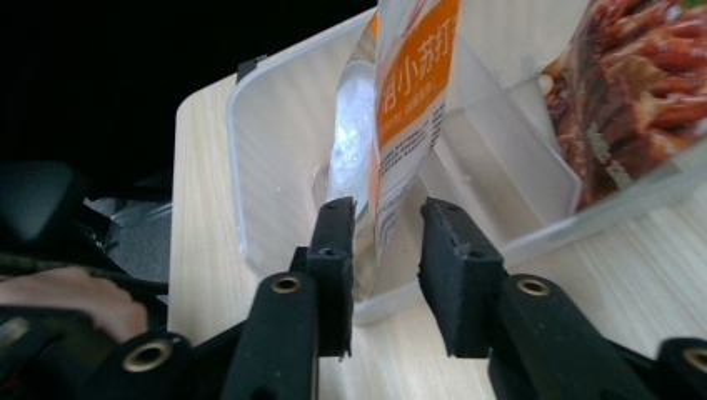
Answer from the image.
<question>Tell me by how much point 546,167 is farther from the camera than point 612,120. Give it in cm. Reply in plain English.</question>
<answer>Roughly 5.9 cm.</answer>
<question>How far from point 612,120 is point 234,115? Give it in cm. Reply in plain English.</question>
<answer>Around 19.1 cm, point to point.</answer>
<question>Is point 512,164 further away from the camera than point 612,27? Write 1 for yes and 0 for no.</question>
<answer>1</answer>
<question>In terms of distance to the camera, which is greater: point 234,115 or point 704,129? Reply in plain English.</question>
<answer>Point 234,115 is further.</answer>
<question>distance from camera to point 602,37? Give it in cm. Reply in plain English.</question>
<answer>Looks like 18.3 cm.</answer>
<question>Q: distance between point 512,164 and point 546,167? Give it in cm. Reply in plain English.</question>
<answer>They're about 2.0 cm apart.</answer>
